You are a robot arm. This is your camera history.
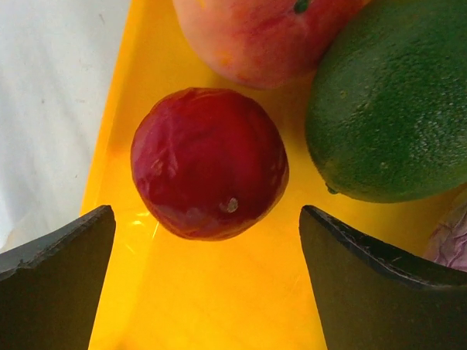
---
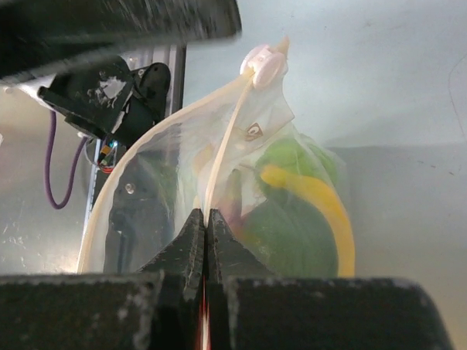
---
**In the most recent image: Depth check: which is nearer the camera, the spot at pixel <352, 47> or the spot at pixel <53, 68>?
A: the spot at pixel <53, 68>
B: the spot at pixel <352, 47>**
A

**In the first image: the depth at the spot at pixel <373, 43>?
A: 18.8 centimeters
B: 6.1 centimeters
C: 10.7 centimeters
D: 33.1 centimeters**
C

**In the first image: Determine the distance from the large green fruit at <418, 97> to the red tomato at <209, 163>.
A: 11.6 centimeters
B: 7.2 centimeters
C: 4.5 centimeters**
B

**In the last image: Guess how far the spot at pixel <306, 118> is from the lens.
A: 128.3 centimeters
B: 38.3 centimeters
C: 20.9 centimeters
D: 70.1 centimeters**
B

